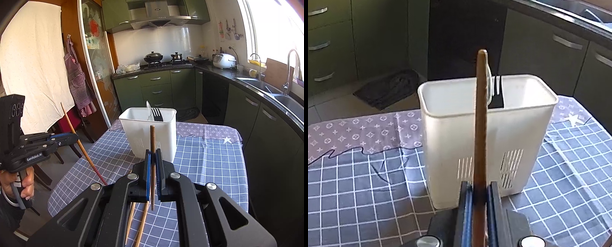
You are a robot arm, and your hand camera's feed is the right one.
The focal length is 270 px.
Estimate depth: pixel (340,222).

Roughly 12.5 in from the viewpoint.

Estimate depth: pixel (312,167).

Roughly 15.2 in from the viewpoint.

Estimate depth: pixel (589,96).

Roughly 35.9 in from the viewpoint.

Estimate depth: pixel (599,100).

Roughly 34.7 in from the viewpoint.

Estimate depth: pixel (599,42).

Roughly 31.6 in from the viewpoint.

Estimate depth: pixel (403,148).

Roughly 17.1 in from the viewpoint.

